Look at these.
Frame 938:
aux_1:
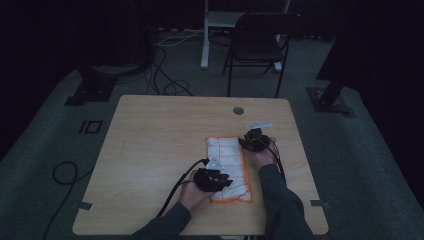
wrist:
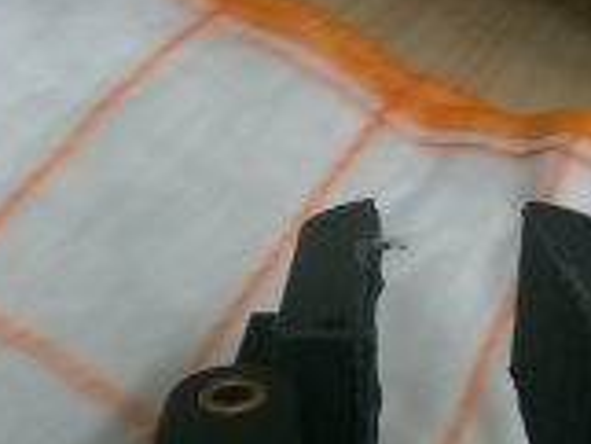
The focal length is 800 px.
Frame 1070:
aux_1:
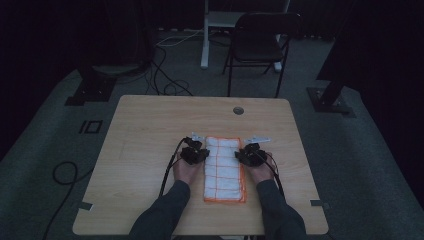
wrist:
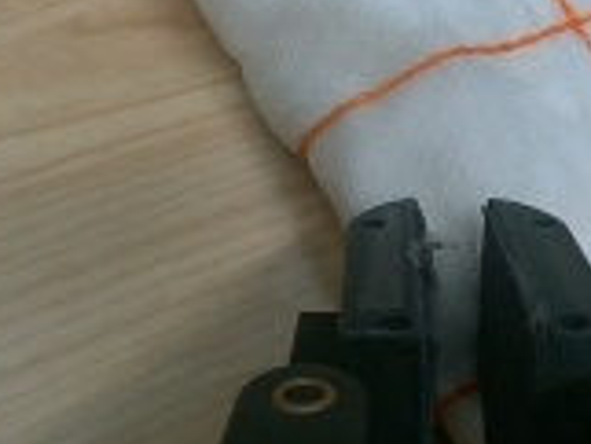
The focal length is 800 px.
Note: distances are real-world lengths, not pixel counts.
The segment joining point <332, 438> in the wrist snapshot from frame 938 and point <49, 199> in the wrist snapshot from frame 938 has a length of 4.0 in.
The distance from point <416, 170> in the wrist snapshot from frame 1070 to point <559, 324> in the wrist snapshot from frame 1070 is 1.3 in.
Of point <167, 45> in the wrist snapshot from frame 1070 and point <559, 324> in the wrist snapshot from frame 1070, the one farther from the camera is point <167, 45> in the wrist snapshot from frame 1070.
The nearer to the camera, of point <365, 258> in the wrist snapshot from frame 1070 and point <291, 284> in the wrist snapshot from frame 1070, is point <365, 258> in the wrist snapshot from frame 1070.
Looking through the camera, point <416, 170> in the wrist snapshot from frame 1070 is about 4.0 in away.
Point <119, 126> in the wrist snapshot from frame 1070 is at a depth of 4.8 in.
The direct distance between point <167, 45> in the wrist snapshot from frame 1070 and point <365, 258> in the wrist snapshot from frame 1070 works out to 2.4 in.
